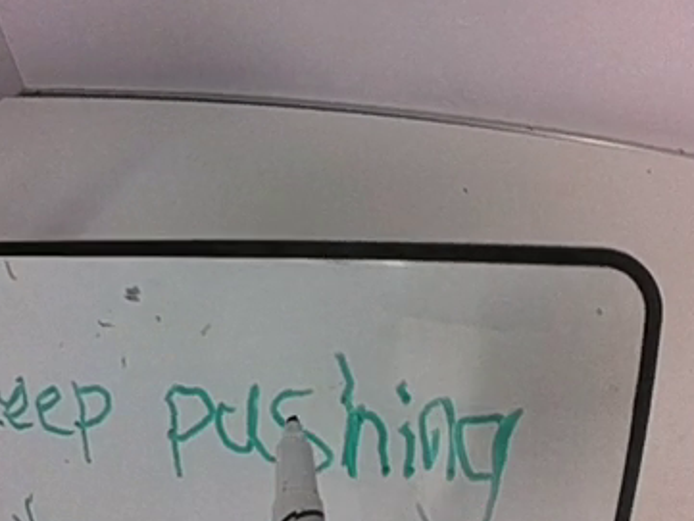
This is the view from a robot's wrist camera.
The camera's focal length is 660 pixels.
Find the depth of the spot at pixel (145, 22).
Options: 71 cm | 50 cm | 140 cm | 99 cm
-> 71 cm
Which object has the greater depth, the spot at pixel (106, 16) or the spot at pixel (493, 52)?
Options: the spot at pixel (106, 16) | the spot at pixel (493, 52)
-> the spot at pixel (106, 16)
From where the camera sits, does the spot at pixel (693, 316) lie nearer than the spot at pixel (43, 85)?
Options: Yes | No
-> Yes
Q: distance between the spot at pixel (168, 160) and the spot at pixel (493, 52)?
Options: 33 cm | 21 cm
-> 33 cm
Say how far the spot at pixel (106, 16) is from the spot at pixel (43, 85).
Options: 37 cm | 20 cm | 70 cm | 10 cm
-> 20 cm
